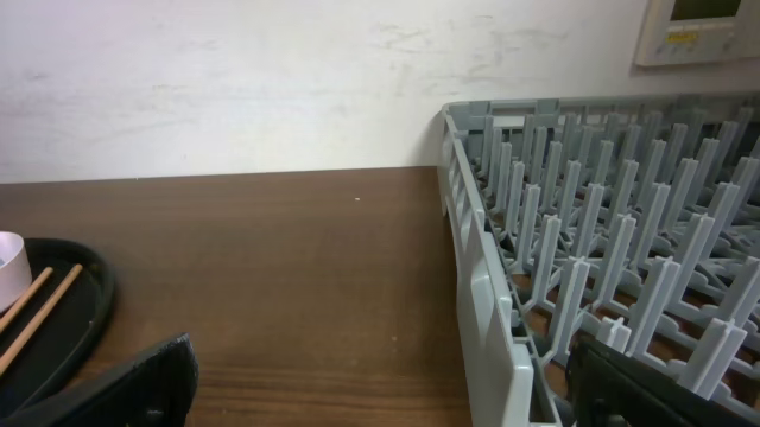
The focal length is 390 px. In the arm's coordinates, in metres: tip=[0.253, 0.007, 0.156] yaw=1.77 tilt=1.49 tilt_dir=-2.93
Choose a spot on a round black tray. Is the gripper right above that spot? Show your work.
Round black tray: at (51, 357)
Where the gripper would land: below the image
Offset right in the image ≈ -0.278 m
Offset up in the image ≈ 0.145 m
Image right, in the arm's axes = (cos(yaw), sin(yaw)) = (cos(1.77), sin(1.77)) = (-0.198, 0.980)
Image up, in the arm's axes = (-sin(yaw), cos(yaw)) = (-0.980, -0.198)
Move = offset right × image right + offset up × image up = -0.278 × (-0.198, 0.980) + 0.145 × (-0.980, -0.198) = (-0.087, -0.301) m
Target = tip + move = (0.253, 0.007) + (-0.087, -0.301) = (0.166, -0.294) m
Distance to move = √((-0.087)² + (-0.301)²) = 0.313 m
Lined up (within 0.02 m)? 0.313 ≥ 0.02, so no
